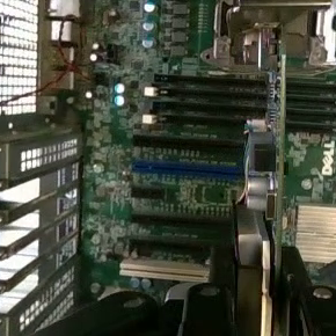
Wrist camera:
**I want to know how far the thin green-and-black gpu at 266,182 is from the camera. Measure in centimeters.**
15.3

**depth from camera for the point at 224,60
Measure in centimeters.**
33.7

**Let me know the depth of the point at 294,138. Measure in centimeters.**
33.8

